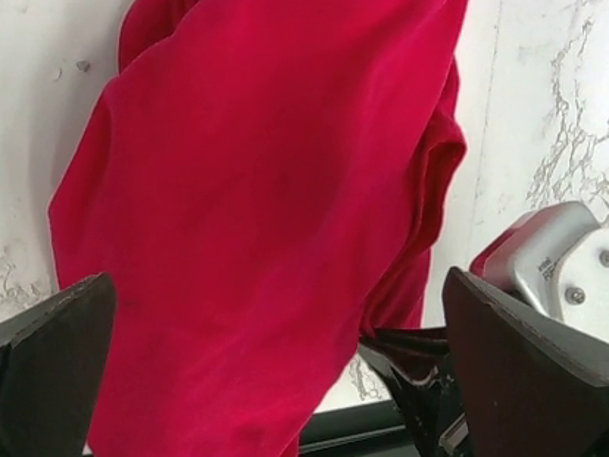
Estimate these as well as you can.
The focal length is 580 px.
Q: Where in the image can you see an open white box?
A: No open white box in view, so I can't say.
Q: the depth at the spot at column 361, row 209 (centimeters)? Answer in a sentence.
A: The camera's distance to the spot at column 361, row 209 comes out to 27.2 centimeters.
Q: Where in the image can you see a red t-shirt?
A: column 274, row 200
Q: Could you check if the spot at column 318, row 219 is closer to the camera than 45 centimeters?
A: yes
